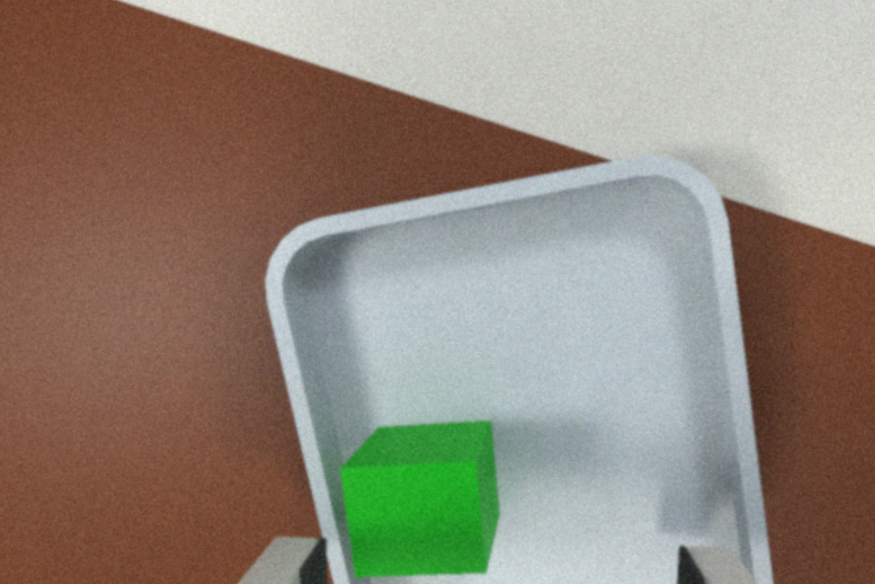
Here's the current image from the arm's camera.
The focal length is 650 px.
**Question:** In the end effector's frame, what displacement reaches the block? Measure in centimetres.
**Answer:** Left: 2.1 centimetres, up: 2.1 centimetres and back: 0.3 centimetres.

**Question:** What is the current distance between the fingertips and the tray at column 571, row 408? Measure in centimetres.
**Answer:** 5.2 centimetres.

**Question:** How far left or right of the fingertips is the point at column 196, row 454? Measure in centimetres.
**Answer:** Left: 10.2 centimetres.

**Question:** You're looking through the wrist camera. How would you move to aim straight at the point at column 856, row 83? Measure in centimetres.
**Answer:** Right: 9.7 centimetres and up: 13.1 centimetres.

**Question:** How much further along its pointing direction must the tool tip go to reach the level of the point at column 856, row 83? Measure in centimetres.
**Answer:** 2.1 centimetres.

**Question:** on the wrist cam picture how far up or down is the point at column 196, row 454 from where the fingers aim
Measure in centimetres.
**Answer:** Up: 1.9 centimetres.

